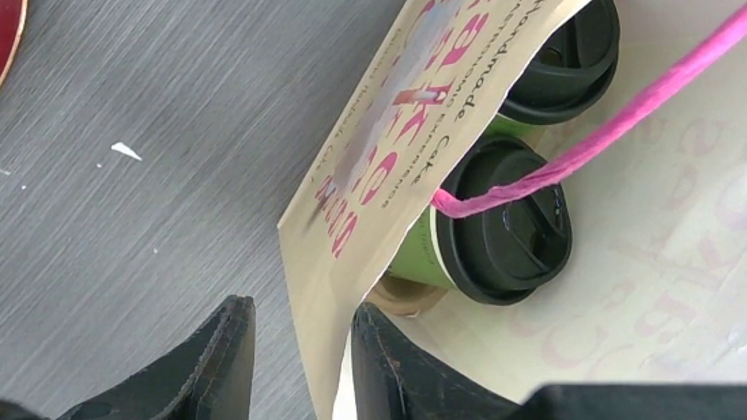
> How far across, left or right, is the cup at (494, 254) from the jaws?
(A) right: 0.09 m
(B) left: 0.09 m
A
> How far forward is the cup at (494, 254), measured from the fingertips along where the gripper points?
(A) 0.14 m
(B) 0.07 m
B
